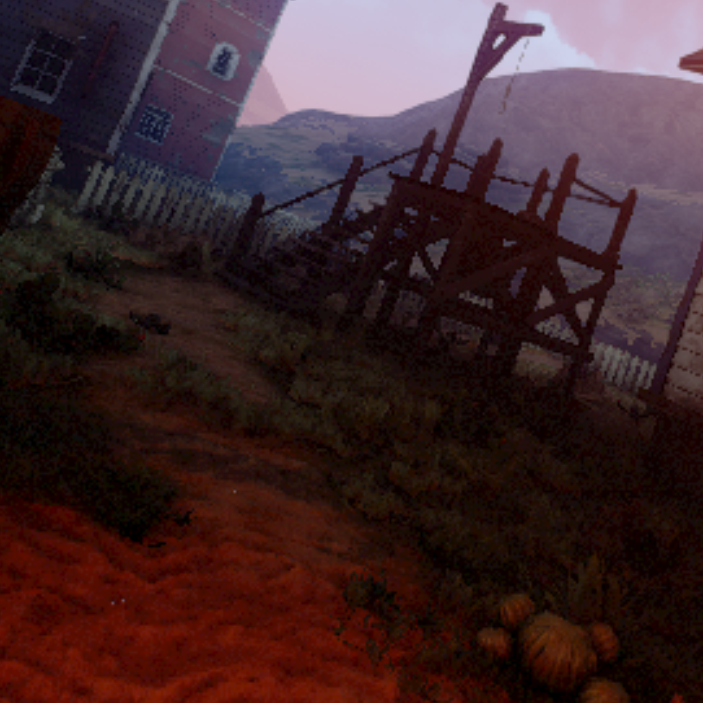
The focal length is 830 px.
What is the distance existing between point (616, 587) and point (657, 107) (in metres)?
78.0

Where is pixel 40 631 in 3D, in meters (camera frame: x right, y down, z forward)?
(-0.96, 0.84, 3.09)

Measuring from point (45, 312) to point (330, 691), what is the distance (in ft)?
12.6

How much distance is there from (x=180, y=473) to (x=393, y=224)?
8606mm

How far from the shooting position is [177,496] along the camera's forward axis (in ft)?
14.9

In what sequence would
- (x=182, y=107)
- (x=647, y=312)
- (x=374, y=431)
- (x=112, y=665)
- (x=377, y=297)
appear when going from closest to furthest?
1. (x=112, y=665)
2. (x=374, y=431)
3. (x=377, y=297)
4. (x=647, y=312)
5. (x=182, y=107)

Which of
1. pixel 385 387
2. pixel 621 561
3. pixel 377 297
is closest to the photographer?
pixel 621 561

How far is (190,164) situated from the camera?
4012cm

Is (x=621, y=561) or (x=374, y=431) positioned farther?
(x=374, y=431)

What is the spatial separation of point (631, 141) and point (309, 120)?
29.6 meters

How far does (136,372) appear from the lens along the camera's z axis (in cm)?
622

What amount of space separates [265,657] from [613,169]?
69.1 meters

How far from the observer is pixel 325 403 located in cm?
729

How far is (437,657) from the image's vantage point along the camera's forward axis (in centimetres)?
375

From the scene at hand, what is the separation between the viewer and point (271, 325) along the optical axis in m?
10.2

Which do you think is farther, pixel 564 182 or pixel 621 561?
pixel 564 182

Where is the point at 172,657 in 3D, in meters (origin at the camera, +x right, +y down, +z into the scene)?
(-0.57, 0.98, 3.22)

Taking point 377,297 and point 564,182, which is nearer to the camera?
point 564,182

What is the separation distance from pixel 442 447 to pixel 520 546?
1810mm

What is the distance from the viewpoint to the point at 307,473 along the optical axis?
5620 millimetres

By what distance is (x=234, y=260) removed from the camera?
42.3 ft

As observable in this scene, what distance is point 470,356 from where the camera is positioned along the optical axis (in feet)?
50.3

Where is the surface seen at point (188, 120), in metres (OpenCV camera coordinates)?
(-7.54, -11.04, 39.07)
